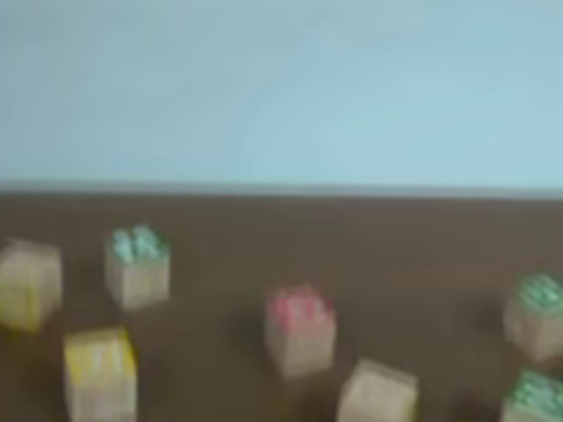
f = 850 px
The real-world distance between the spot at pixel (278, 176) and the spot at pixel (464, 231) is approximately 153 mm.
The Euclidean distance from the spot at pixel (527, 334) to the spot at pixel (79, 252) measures 295 mm.
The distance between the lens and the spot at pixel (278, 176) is 684 mm.
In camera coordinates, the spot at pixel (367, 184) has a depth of 698 mm.
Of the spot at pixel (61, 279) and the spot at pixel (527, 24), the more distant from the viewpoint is the spot at pixel (527, 24).
